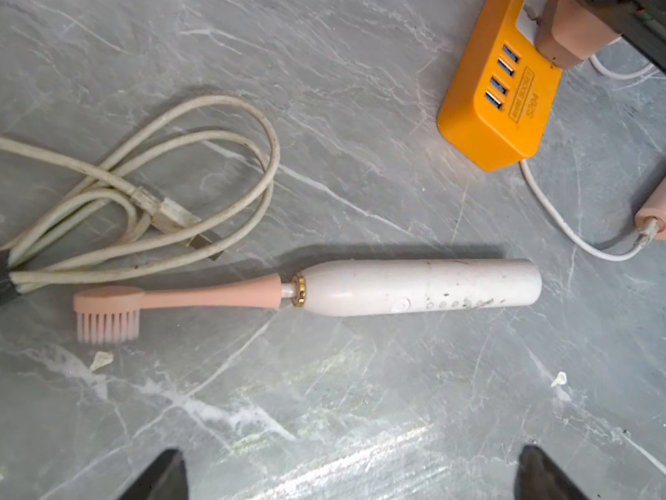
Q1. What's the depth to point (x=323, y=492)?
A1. As far as I can tell, point (x=323, y=492) is 8.4 inches from the camera.

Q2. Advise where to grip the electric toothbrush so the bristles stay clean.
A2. around the handle, away from the bristles

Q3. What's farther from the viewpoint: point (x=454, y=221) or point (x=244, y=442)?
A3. Given point (x=454, y=221) and point (x=244, y=442), the farther one from the lens is point (x=454, y=221).

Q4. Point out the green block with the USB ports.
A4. The block with the USB ports is orange, not green.

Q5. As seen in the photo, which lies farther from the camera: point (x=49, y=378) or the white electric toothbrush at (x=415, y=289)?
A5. As for point (x=49, y=378) and the white electric toothbrush at (x=415, y=289), the farther away is the white electric toothbrush at (x=415, y=289).

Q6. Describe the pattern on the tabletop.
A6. marble-like pale veins on grey

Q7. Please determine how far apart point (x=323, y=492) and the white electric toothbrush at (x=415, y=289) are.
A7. The distance from point (x=323, y=492) to the white electric toothbrush at (x=415, y=289) is 3.7 inches.

